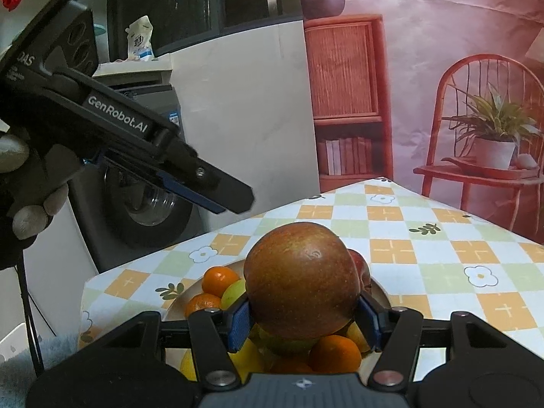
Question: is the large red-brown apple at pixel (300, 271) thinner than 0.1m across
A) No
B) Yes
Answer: B)

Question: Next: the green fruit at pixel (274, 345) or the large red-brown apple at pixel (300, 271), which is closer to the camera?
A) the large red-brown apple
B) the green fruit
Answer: A)

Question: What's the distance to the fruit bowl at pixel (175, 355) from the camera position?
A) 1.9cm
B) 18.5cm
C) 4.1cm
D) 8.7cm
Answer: B)

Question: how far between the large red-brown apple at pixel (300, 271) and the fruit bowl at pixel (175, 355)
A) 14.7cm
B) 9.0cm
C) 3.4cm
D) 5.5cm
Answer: A)

